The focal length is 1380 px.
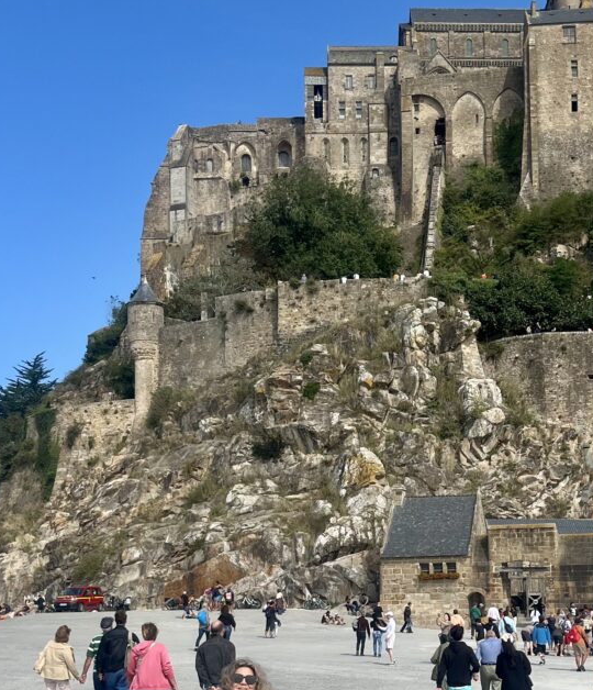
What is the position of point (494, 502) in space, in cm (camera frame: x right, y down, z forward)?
(668, 531, 4620)

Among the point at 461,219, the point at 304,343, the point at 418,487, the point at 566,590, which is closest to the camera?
the point at 566,590

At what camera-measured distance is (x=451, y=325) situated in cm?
5279

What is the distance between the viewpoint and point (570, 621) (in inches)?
1303

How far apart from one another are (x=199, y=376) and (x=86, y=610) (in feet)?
52.6

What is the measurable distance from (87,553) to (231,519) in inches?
258

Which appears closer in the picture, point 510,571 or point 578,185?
point 510,571

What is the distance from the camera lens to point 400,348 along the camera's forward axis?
52.9 meters

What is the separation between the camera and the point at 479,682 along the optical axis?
17543mm

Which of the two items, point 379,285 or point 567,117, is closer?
point 379,285

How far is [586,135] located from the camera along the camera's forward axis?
71.0 meters

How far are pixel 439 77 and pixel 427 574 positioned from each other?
4415cm

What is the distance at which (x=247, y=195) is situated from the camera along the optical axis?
80.4 metres

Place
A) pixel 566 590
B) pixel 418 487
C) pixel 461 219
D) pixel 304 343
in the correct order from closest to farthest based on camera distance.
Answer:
pixel 566 590 < pixel 418 487 < pixel 304 343 < pixel 461 219

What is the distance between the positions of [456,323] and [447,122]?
2655 cm

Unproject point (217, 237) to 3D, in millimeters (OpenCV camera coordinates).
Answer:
(-4344, -5929, 77388)

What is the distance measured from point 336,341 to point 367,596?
14.0 m

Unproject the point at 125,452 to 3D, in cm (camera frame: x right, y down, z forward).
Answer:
(-711, 447, 5783)

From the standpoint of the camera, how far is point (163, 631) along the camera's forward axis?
34016 mm

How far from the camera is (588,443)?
1949 inches

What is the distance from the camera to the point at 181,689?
20.3 metres

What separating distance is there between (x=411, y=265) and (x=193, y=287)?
10632 millimetres

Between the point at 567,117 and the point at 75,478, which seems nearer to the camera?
the point at 75,478
